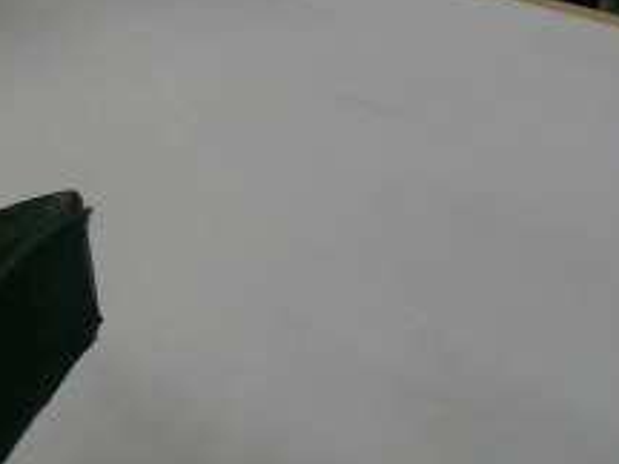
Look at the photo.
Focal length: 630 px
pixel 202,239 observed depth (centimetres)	19.8
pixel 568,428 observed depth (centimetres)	15.2
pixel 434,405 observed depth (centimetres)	15.5
